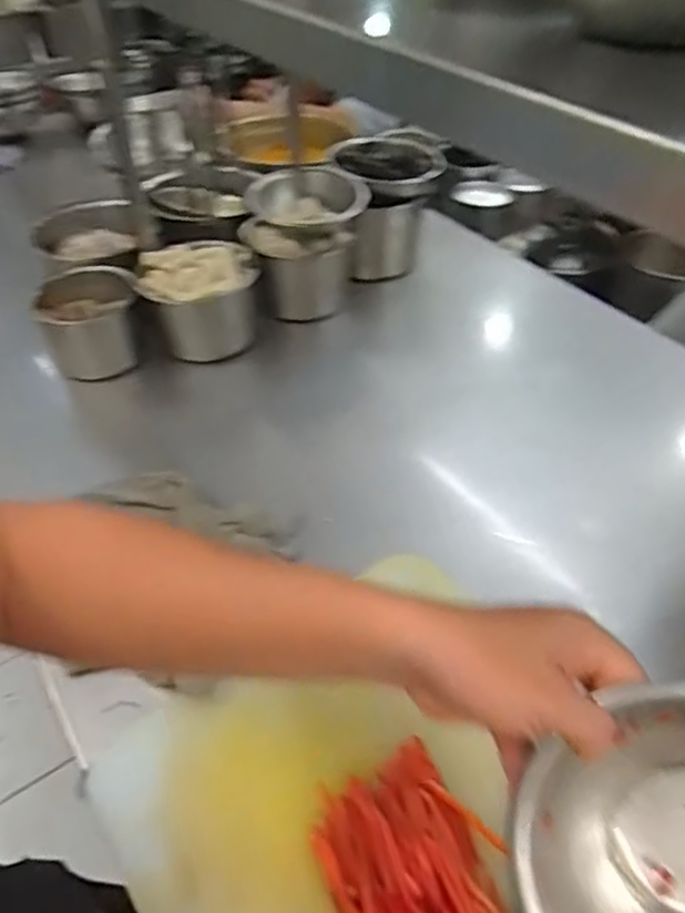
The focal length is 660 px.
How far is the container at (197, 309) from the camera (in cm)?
90.4
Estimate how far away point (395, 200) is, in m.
0.966
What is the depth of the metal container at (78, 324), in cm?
87.8
